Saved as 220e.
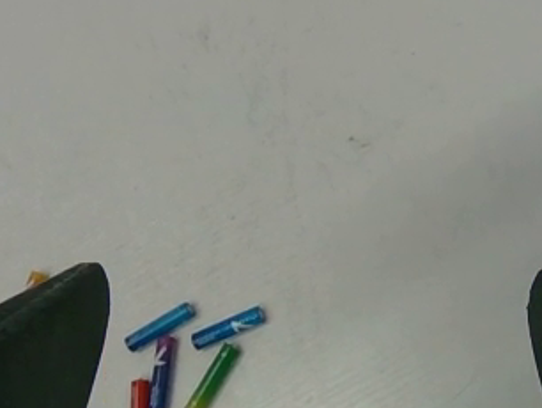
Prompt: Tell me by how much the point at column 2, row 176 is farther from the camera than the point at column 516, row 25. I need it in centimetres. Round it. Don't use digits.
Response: eight centimetres

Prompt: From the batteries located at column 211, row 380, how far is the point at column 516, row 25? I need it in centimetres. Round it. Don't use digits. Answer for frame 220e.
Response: twenty-eight centimetres

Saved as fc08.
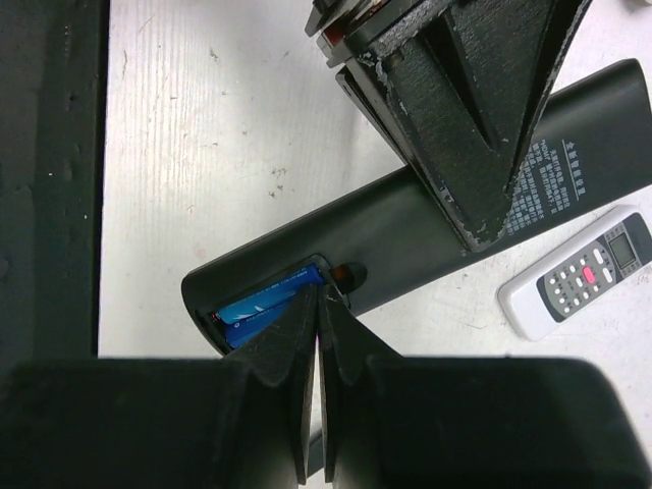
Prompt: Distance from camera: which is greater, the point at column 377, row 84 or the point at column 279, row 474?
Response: the point at column 377, row 84

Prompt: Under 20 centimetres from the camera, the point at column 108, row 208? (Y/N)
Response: N

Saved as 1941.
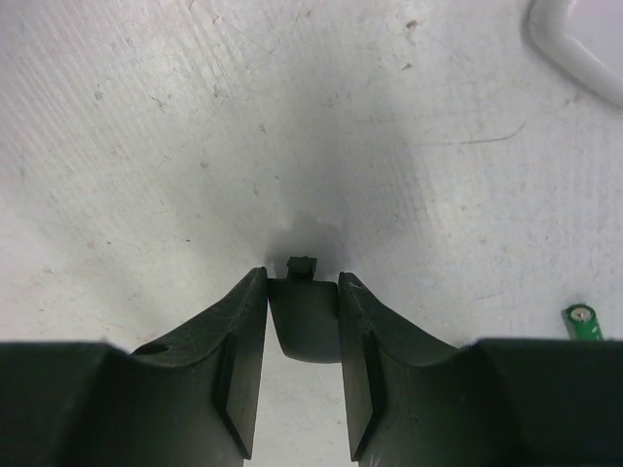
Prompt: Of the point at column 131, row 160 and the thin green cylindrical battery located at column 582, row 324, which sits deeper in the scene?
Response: the thin green cylindrical battery located at column 582, row 324

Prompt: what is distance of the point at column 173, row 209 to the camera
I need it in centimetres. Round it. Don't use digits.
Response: fourteen centimetres

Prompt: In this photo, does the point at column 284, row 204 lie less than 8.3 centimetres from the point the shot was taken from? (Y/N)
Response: N

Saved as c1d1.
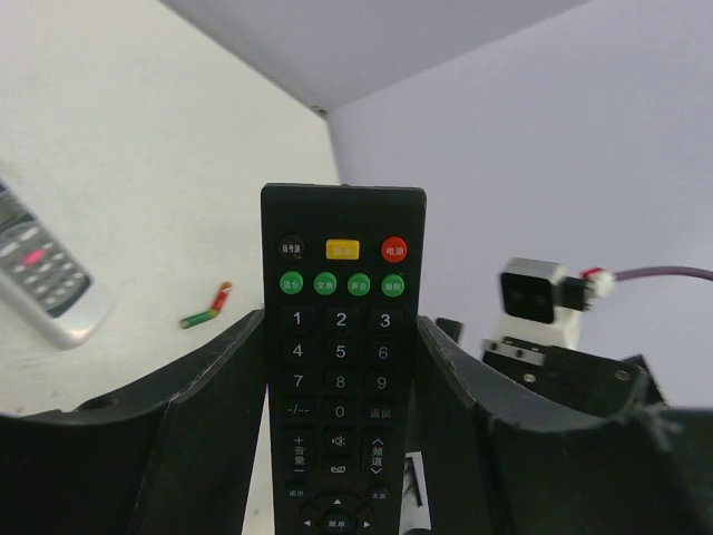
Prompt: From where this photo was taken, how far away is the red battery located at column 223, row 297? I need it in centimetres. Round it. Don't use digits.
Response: forty-eight centimetres

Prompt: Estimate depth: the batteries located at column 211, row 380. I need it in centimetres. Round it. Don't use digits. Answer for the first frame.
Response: thirty-nine centimetres

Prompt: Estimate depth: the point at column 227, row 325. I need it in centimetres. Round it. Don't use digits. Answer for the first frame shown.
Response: forty centimetres

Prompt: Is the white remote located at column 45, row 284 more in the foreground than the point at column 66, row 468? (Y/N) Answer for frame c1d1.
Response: N

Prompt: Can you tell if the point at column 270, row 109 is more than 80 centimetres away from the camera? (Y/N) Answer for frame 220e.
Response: N

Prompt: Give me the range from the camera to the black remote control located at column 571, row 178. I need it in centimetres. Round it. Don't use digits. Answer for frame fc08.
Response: fourteen centimetres

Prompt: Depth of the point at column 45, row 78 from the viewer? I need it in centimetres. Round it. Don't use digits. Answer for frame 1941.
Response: twelve centimetres

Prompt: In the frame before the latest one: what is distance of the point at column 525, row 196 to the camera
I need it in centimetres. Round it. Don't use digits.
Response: fourteen centimetres

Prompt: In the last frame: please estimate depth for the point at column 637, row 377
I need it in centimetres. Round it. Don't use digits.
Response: twenty-six centimetres

